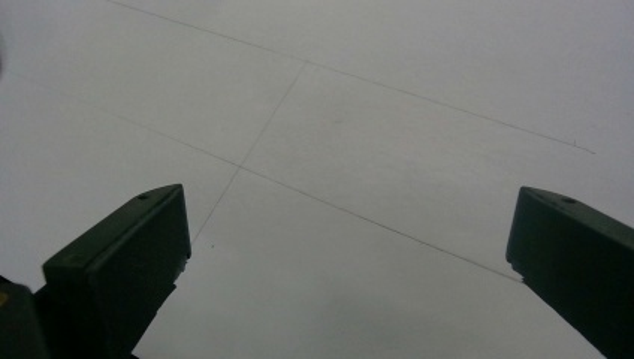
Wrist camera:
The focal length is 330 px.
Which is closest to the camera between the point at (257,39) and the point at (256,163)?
the point at (256,163)
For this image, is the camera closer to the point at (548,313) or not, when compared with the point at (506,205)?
yes
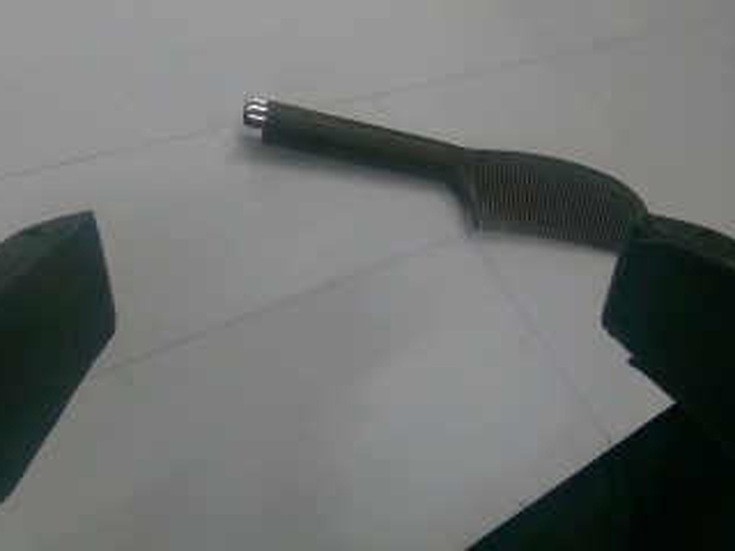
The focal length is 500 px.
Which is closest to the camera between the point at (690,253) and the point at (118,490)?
the point at (690,253)
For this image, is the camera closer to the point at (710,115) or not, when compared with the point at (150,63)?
no
